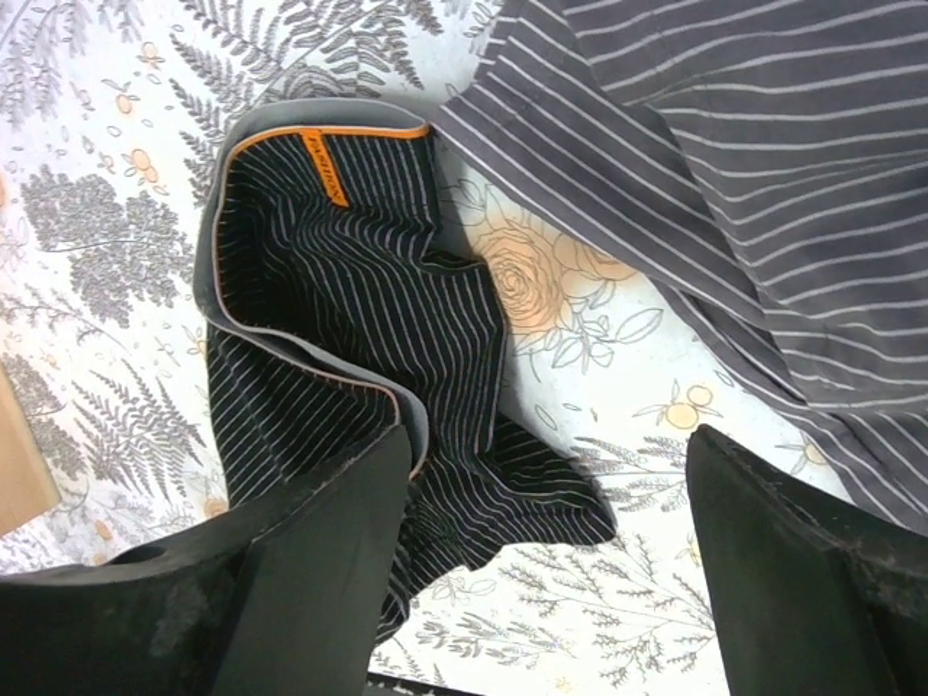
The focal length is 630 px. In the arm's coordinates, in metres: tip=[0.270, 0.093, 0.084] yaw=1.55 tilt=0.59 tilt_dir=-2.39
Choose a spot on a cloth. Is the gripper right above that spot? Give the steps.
Cloth: at (355, 318)
Going straight down, the gripper lands at: (646, 314)
Error right in the picture: about -0.116 m
Error up in the picture: about -0.015 m
Picture right, in the arm's axes = (cos(yaw), sin(yaw)) = (cos(1.55), sin(1.55)) = (0.021, 1.000)
Picture up, in the arm's axes = (-sin(yaw), cos(yaw)) = (-1.000, 0.021)
Move = error right * picture right + error up * picture up = -0.116 * (0.021, 1.000) + (-0.015) * (-1.000, 0.021) = (0.013, -0.116) m
Goal = tip + move = (0.270, 0.093) + (0.013, -0.116) = (0.283, -0.023) m
Length of the move = sqrt(0.013^2 + (-0.116)^2) = 0.117 m
Lined up (within 0.02 m)? 0.117 >= 0.02, so no
